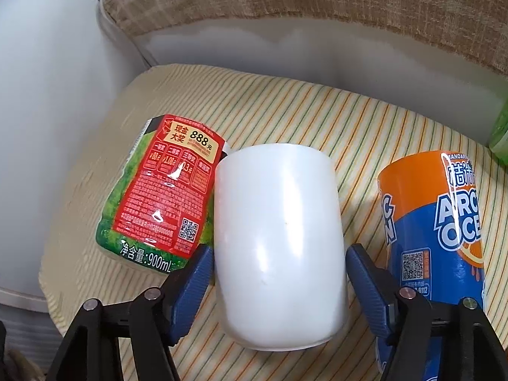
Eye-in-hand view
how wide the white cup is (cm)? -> 6.2cm
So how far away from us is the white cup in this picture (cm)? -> 8.9cm
